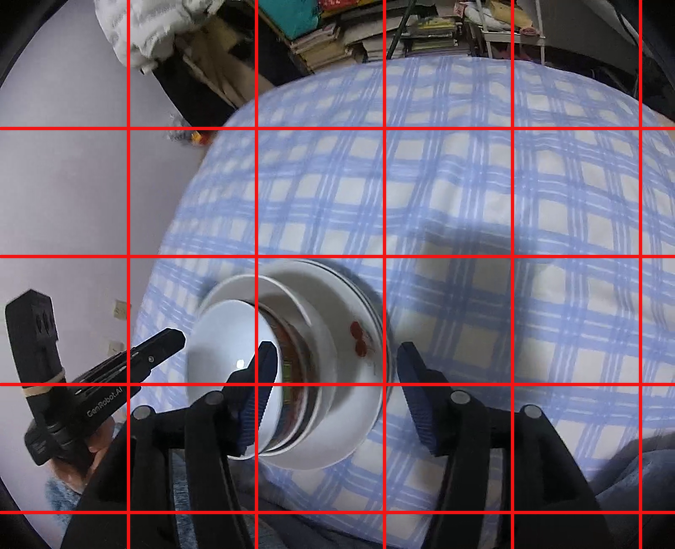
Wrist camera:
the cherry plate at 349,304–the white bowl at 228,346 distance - 100 mm.
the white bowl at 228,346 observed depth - 185 mm.
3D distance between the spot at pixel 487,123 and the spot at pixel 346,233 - 189 mm.
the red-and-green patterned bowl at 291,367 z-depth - 137 mm.
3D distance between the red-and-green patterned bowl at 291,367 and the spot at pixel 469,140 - 245 mm.
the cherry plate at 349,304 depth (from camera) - 199 mm.
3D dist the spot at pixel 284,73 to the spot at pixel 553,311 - 1217 mm.
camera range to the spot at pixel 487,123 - 196 mm.
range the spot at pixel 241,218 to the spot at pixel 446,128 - 267 mm.
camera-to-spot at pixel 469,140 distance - 200 mm.
